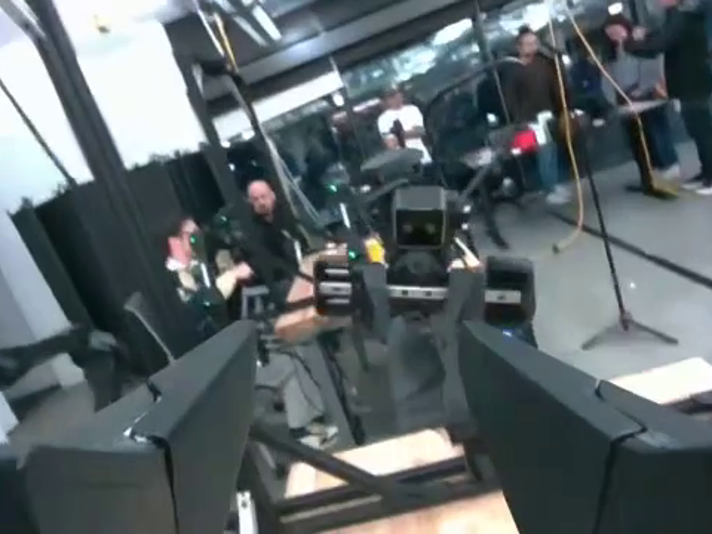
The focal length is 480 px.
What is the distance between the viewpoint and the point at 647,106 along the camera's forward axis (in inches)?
162.74

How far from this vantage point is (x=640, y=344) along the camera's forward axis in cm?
249.6

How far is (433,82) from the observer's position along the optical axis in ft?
14.94

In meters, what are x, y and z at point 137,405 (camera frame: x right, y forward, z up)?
(-0.030, 0.065, -0.019)

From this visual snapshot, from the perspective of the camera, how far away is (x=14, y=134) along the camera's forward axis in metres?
3.70

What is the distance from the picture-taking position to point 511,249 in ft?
14.66

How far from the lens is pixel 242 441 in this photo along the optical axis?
0.301ft

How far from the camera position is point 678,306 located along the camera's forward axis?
271.6cm

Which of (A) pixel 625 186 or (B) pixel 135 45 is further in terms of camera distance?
(A) pixel 625 186

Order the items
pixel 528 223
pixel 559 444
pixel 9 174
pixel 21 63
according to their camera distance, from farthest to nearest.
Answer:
pixel 528 223 → pixel 9 174 → pixel 21 63 → pixel 559 444

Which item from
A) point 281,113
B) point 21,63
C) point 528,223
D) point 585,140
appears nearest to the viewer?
point 21,63

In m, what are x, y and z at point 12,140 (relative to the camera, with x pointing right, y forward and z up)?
(-2.797, 3.716, 1.034)

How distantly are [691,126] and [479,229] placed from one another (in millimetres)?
2004

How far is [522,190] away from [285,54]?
271.2 cm

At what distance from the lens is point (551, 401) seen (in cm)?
7.5

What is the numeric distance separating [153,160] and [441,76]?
8.842 feet

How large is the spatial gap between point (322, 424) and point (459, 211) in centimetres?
175.9

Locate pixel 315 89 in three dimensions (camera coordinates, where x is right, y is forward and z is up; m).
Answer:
(-0.396, 4.615, 1.703)

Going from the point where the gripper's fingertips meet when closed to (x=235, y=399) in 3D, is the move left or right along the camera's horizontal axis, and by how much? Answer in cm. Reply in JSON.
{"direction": "left", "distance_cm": 2.4}

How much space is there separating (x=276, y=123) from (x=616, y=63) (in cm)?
298.2

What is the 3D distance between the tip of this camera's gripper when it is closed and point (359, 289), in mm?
309

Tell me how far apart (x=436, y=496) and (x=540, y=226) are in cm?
446.2

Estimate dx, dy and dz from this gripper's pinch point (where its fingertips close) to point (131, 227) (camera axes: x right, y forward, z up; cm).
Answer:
(-30.3, 51.5, 7.0)

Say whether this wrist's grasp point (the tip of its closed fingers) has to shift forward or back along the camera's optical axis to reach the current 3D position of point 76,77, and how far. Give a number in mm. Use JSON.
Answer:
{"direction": "forward", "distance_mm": 482}

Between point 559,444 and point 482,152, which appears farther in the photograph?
point 482,152

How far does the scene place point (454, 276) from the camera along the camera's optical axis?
0.40m

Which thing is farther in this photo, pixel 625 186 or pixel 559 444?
pixel 625 186
